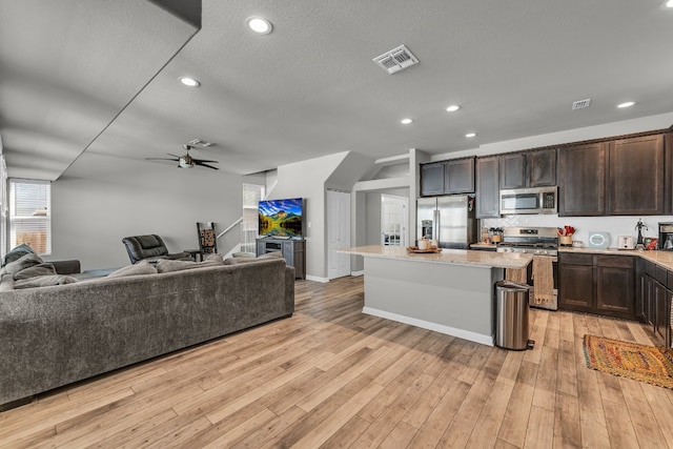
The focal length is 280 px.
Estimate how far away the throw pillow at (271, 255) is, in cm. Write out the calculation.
Edges: (257, 256), (282, 255)
Actual span ≈ 34.9 cm
Apparent span = sqrt((282 - 257)^2 + (256 - 255)^2) = 25 px
Depth = focal length * actual span / apparent span = 280 * 34.9 / 25 = 390.9 cm
